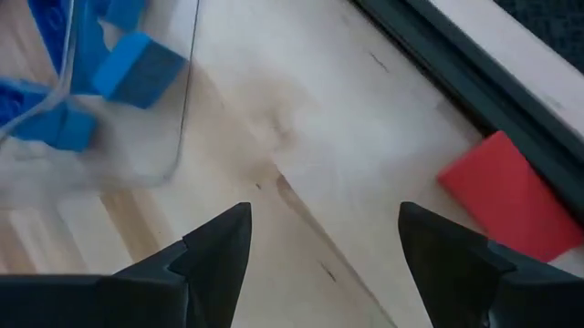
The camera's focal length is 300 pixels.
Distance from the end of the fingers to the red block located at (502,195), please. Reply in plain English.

Measured from the fingertips, the red block located at (502,195) is 81 mm away.

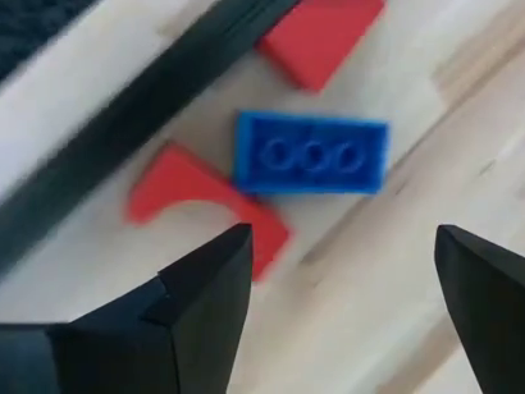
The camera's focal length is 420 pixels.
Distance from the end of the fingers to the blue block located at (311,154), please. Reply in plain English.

Measured from the fingertips, the blue block located at (311,154) is 72 mm away.

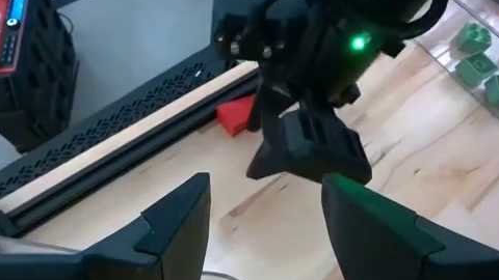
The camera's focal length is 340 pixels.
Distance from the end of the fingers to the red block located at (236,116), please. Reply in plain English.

Measured from the fingertips, the red block located at (236,116) is 255 mm away.

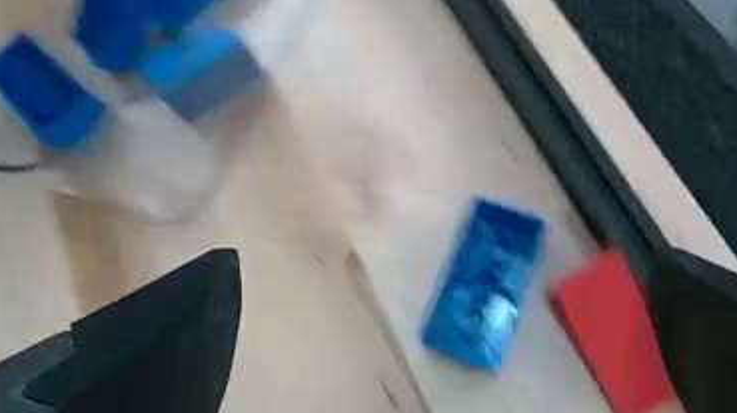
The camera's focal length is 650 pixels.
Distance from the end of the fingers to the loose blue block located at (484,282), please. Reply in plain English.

Measured from the fingertips, the loose blue block located at (484,282) is 154 mm away.

